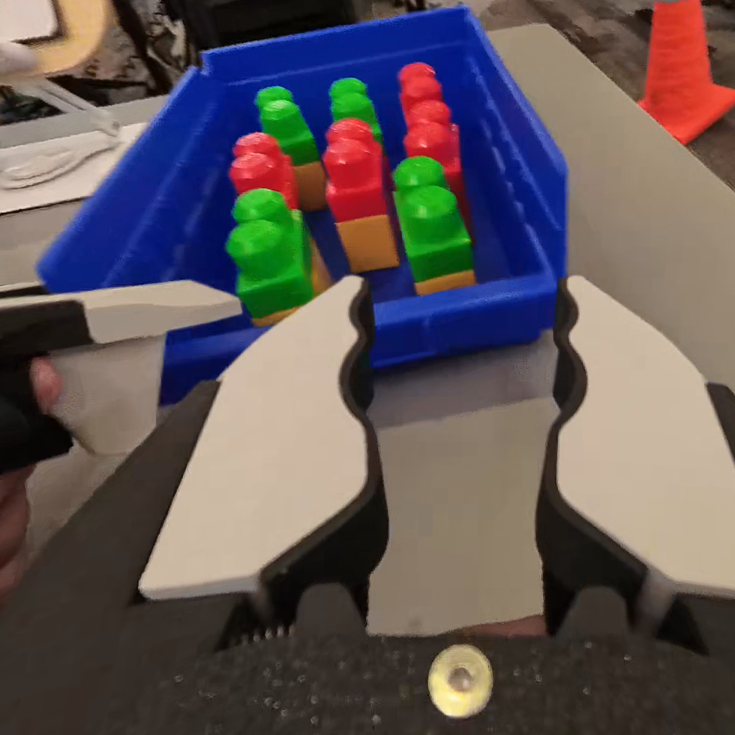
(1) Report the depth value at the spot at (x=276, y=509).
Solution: Around 7.5 centimeters
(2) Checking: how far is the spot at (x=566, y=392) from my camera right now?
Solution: Around 10.0 centimeters
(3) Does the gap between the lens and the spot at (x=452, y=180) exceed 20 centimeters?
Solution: Yes
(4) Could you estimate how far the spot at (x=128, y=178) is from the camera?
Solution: Around 28.8 centimeters
